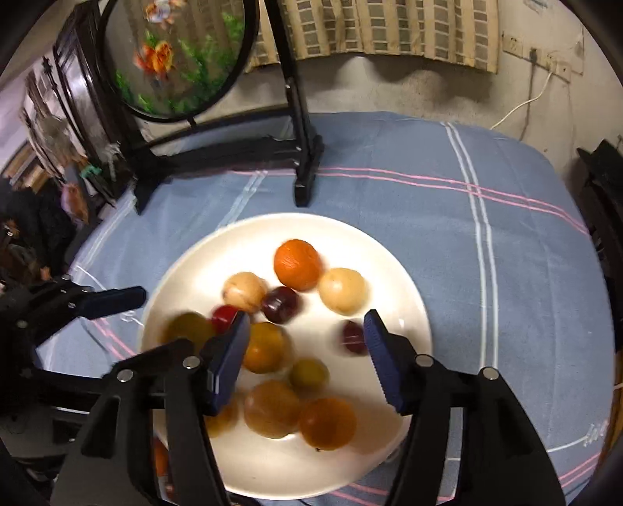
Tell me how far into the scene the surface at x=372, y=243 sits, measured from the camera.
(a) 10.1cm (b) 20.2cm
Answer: (b)
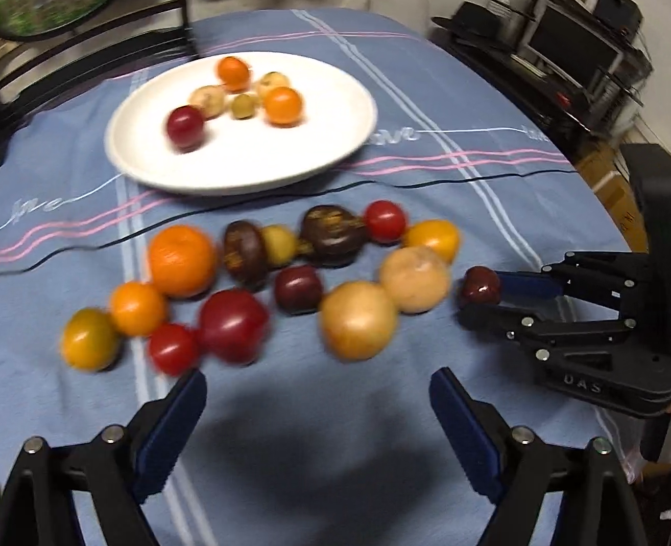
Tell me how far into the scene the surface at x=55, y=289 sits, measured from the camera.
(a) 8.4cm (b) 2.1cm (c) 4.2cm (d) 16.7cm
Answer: (d)
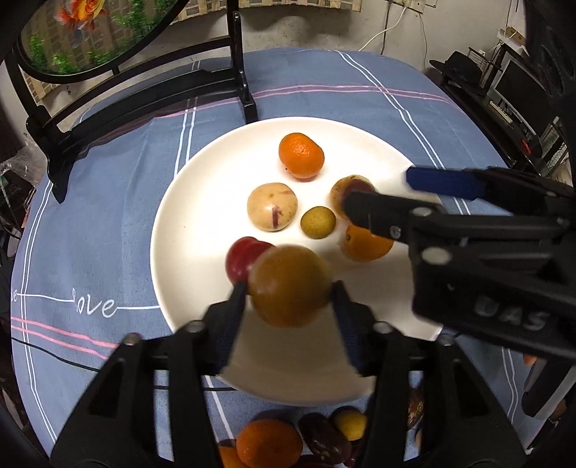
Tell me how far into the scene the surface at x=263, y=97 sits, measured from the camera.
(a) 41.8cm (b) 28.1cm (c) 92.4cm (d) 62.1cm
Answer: (b)
